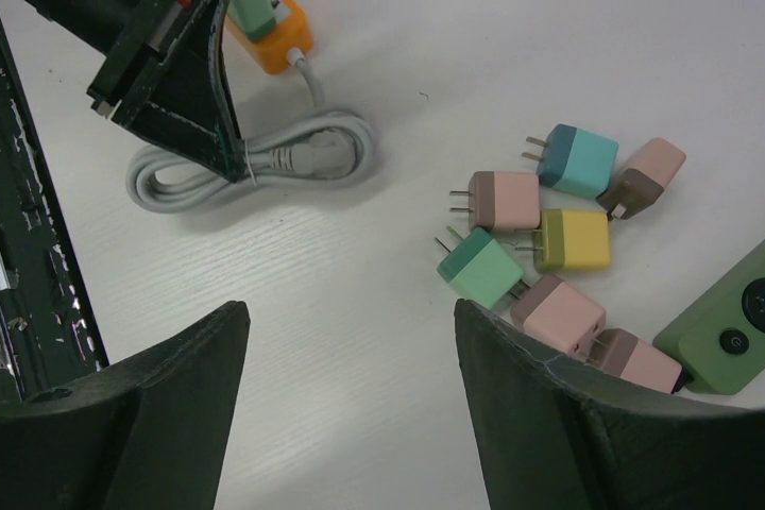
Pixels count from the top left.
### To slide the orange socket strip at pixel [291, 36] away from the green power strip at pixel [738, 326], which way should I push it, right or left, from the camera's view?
left

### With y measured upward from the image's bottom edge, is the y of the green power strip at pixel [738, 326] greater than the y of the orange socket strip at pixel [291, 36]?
no

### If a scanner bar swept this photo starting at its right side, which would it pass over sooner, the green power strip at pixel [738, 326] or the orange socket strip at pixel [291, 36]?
the green power strip

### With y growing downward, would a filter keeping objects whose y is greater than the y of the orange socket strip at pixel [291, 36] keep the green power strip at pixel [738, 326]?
yes

